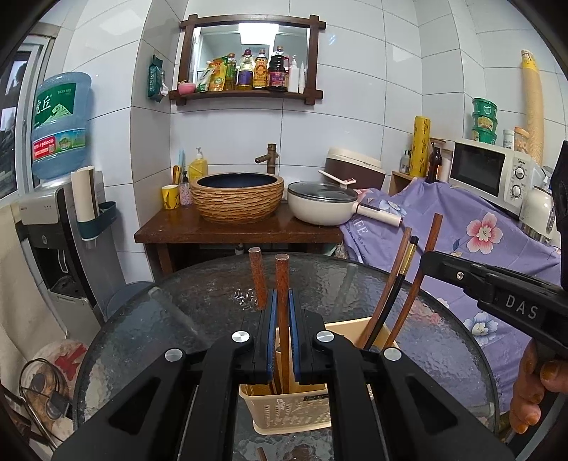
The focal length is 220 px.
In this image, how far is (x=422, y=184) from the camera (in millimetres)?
920

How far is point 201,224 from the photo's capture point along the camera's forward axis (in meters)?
0.80

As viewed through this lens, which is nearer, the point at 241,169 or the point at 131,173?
the point at 131,173

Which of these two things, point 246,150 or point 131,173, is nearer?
point 131,173

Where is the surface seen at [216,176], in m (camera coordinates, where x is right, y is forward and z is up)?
(-0.316, 0.966, 0.295)

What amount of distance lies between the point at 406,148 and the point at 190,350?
145.8 cm

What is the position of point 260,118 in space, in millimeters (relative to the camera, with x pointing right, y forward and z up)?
(-121, 990, 616)

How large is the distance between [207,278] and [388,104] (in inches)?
51.32

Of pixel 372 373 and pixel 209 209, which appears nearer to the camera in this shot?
pixel 372 373

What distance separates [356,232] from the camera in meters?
0.81

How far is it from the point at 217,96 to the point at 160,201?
59.7cm

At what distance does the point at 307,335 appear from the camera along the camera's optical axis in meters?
0.08

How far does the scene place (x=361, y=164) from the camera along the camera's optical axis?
0.91 m

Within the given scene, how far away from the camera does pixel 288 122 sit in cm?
101.9

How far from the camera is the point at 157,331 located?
332mm

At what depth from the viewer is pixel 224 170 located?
42.66 inches

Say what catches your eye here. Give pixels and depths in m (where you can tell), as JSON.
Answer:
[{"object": "cream plastic basket", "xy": [284, 411], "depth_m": 0.147}, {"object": "round glass worktop", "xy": [178, 319]}, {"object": "water bottle", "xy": [59, 124]}, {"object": "gold band", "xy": [408, 261]}, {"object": "brown wooden chopstick", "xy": [282, 294], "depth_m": 0.119}]

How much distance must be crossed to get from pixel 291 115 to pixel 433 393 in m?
1.18
